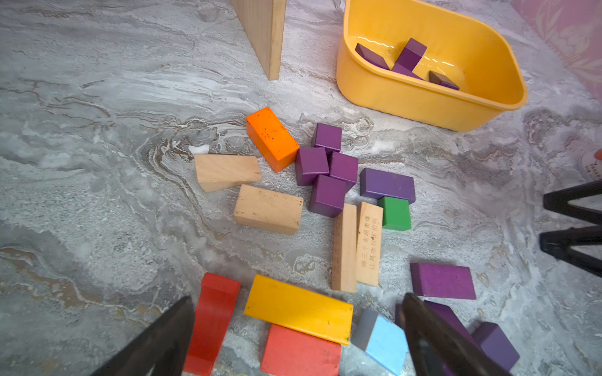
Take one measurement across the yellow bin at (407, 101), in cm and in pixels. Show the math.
Actual size ≈ 24.7 cm
Edge pixels: (340, 41), (527, 88)
Apparent size = √((527 − 340)² + (88 − 41)²) = 193 px
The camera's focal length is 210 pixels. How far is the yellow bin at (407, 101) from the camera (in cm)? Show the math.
Distance from the camera = focal length × actual size / apparent size = 210 × 24.7 / 193 = 26.9 cm
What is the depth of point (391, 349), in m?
0.165
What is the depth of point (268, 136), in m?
0.221
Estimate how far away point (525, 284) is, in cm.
23.9
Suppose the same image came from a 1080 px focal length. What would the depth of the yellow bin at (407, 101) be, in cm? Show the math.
Distance from the camera = focal length × actual size / apparent size = 1080 × 24.7 / 193 = 138.2 cm
